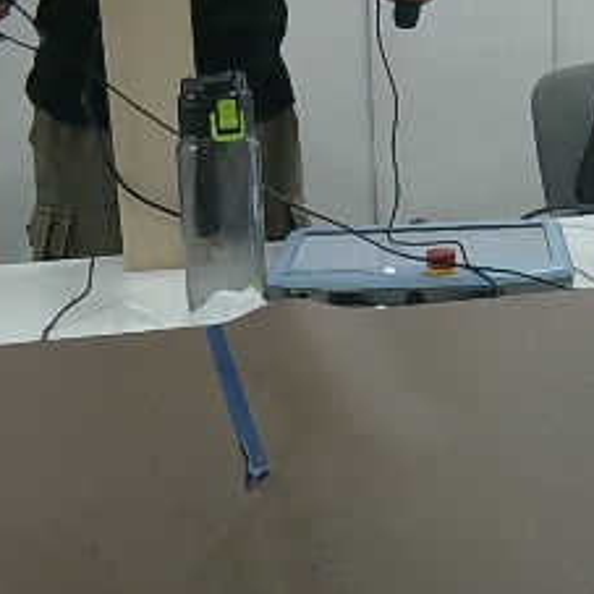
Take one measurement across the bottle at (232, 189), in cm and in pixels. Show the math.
True span ≈ 6.4 cm
Endpoints: (182, 192), (260, 188)
Apparent span = √((260 - 182)² + (192 - 188)²) = 78 px
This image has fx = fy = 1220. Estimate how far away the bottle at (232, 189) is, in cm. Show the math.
Distance = focal length · true span / apparent span = 1220 · 6.4 / 78 = 100.1 cm
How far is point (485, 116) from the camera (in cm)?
275.7
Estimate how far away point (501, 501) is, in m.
0.491
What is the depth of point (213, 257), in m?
1.003
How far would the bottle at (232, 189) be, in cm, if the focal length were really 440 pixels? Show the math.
Distance = focal length · true span / apparent span = 440 · 6.4 / 78 = 36.1 cm
